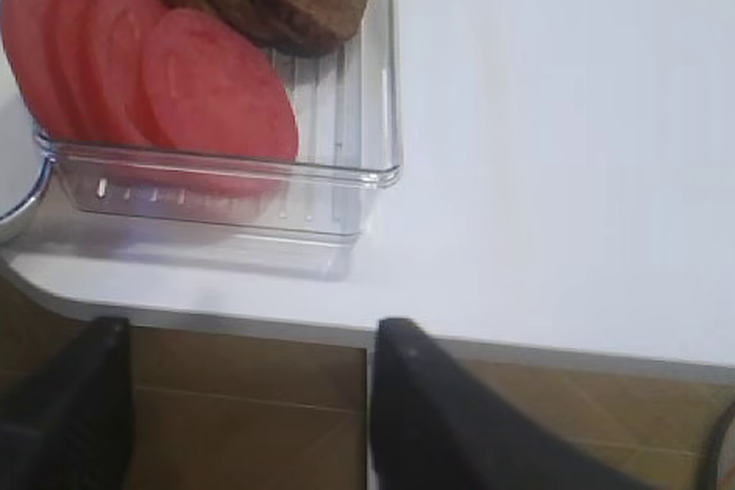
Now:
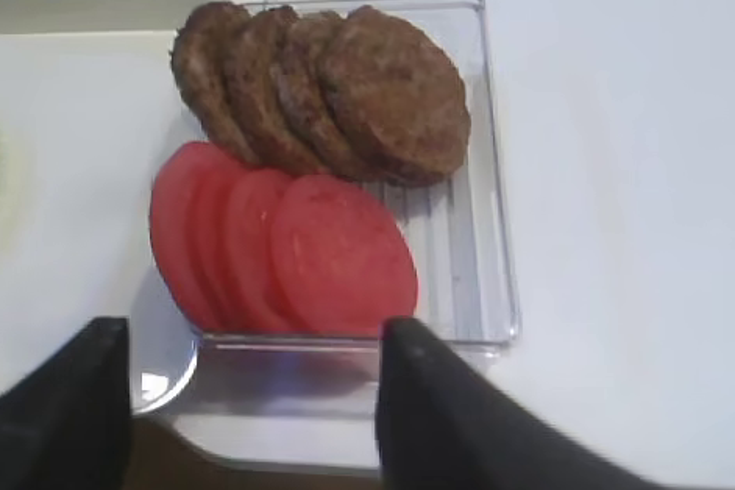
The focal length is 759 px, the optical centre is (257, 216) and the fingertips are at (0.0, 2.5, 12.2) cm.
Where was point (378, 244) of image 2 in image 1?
[261, 95]
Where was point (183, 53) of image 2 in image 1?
out of view
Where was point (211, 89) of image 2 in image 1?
out of view
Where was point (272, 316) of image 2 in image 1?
[136, 133]
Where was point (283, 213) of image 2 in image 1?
[159, 35]
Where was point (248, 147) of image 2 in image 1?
out of view
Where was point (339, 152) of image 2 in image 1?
out of view
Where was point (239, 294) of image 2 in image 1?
[100, 100]
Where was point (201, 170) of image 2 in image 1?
out of view
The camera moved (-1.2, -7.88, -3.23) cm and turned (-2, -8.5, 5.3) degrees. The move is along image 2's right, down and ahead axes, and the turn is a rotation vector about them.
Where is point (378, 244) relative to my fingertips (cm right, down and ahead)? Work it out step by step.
Match in image 1: (261, 95)
Lens distortion: small
With the camera's turn undone = (261, 95) rotated by (2, 8.5, -5.3) degrees = (362, 61)
Disparity in y = 61 - 244 = -183 px
Pixels from centre = 61 - 216 = -155 px
Depth = (focal length · move down - pixels from centre · move ahead) / disparity = (759 · (-7.88) - (-155) · (-3.23)) / (-183) = (-5980.92 - 500.65) / (-183) = -6481.57 / (-183) = 35.4 cm
Right of the camera = (x - centre x) · depth / focal length = (378 - 257) · 35.4 / 759 = 5.6 cm
Down from the camera = (y - centre y) · depth / focal length = (244 - 216) · 35.4 / 759 = 1.3 cm
From the fingertips = (right, down, depth) - fingertips = (5.6, 1.3, 35.4) - (0.0, 2.5, 12.2) = (5.6, -1.2, 23.2) cm
If I closed now, would that point be between the fingertips? no
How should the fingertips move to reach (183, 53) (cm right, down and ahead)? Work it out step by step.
Match in image 1: out of view, so can't triangulate
Depth by eye ≈ 34.5 cm
Right of the camera = (x - centre x) · depth / focal length = (183 - 257) · 34.5 / 759 = -3.4 cm
Down from the camera = (y - centre y) · depth / focal length = (53 - 216) · 34.5 / 759 = -7.4 cm
From the fingertips = (right, down, depth) - fingertips = (-3.4, -7.4, 34.5) - (0.0, 2.5, 12.2) = (-3.4, -9.9, 22.3) cm
If I closed now, would that point be between the fingertips? no
